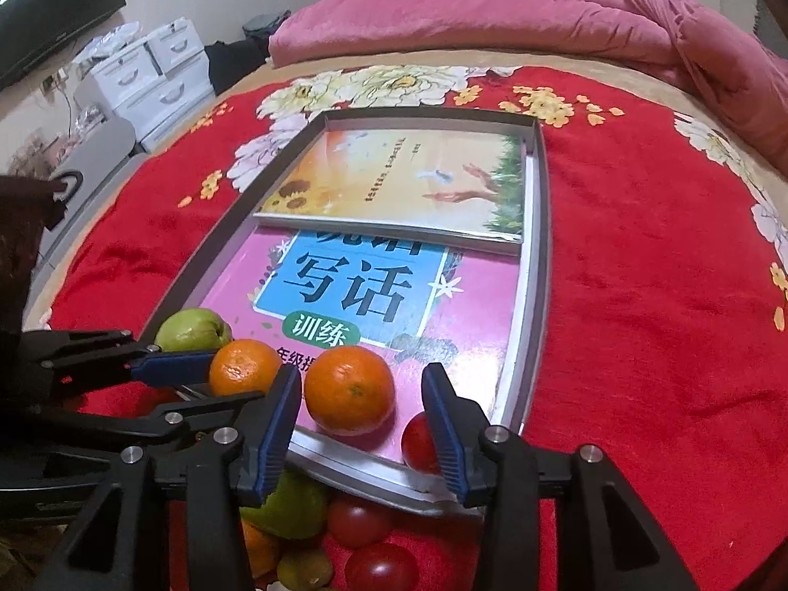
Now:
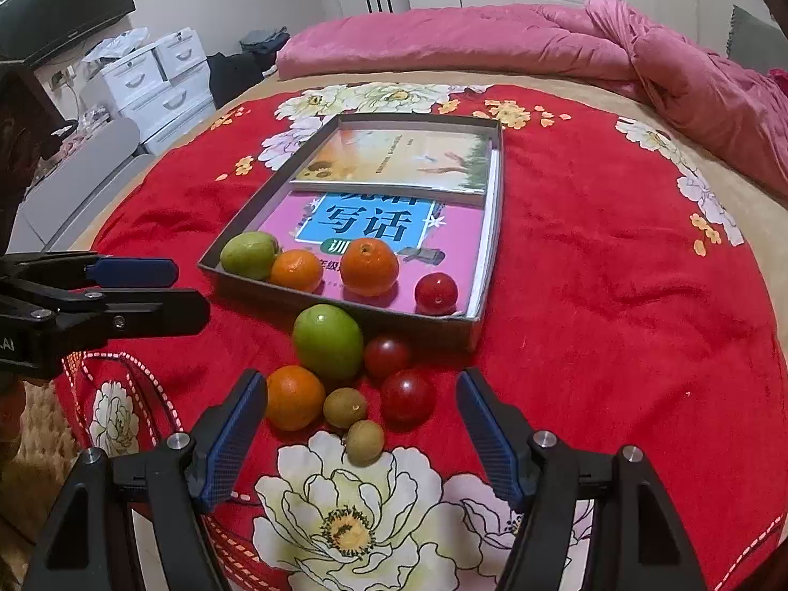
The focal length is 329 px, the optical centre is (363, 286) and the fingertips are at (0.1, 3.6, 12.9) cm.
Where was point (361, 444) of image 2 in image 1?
out of view
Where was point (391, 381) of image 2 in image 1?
[361, 558]
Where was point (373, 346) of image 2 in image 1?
[339, 510]
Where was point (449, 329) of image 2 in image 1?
[445, 516]
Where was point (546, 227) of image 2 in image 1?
[611, 300]
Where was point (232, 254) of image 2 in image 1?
[164, 347]
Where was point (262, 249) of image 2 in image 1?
[201, 338]
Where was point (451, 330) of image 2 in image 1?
[448, 516]
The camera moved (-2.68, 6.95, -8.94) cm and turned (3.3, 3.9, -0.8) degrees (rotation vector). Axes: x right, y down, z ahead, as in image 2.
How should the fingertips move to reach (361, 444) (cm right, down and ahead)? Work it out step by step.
Same point in image 1: out of view, so can't triangulate
Estimated depth ≈ 16.7 cm
Right of the camera ≈ -0.1 cm
Down from the camera ≈ 8.7 cm
Offset = (right, down, depth) - fingertips = (-0.1, 8.7, 16.7) - (0.1, 3.6, 12.9) = (-0.2, 5.1, 3.8) cm
Is that point where the fingertips would close? no
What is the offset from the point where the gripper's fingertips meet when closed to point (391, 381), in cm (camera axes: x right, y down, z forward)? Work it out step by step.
Same point in image 1: (361, 558)
Lens distortion: too large to triangulate
Estimated depth ≈ 18.4 cm
Right of the camera ≈ 1.6 cm
Down from the camera ≈ 5.5 cm
Offset = (right, down, depth) - fingertips = (1.6, 5.5, 18.4) - (0.1, 3.6, 12.9) = (1.5, 1.9, 5.5) cm
Is that point where the fingertips would close? no
